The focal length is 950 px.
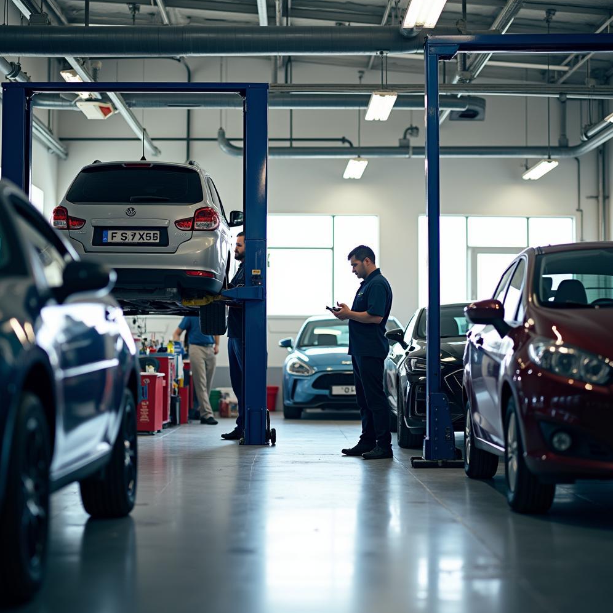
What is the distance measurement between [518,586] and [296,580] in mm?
886

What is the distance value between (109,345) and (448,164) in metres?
17.5

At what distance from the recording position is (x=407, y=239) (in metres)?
21.1

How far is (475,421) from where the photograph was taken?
6881 mm

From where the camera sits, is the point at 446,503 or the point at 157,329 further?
the point at 157,329

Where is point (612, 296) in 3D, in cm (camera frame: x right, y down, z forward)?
(200, -6, 620)

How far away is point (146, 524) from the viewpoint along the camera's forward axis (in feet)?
16.9

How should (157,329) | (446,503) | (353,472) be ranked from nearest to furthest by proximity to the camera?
(446,503) < (353,472) < (157,329)

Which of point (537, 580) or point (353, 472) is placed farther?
point (353, 472)

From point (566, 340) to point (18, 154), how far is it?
7.02 m

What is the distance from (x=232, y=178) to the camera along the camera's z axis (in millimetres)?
21030

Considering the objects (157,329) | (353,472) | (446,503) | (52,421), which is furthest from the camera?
(157,329)

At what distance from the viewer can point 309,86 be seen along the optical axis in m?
15.4

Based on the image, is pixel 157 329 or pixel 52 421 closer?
pixel 52 421

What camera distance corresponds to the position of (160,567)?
405cm

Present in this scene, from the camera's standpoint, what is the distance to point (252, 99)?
10.3 metres

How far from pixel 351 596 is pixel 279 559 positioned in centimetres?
73

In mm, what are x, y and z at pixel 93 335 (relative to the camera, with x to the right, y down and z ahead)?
(-974, 134, 4342)

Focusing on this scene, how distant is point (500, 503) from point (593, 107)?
666 inches

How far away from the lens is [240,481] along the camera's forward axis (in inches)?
279

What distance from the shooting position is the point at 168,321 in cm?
2026

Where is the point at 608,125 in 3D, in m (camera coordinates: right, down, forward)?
(5.75, -3.45, 18.08)

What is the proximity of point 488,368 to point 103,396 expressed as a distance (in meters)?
2.71
